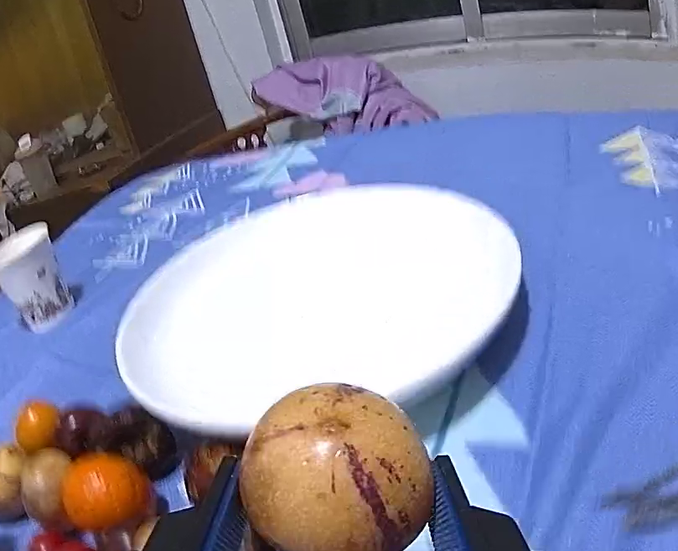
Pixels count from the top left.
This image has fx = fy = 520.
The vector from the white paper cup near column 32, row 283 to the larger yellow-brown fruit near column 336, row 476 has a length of forty-three centimetres.
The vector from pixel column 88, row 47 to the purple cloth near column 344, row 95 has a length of sixty-eight centimetres.
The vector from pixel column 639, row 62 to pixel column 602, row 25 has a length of sixteen centimetres.
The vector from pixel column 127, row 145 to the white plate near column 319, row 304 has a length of one hundred sixteen centimetres.
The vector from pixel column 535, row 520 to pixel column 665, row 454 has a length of seven centimetres.
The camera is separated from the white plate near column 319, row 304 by thirty-four centimetres.
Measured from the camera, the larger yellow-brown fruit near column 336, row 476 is nine centimetres away.
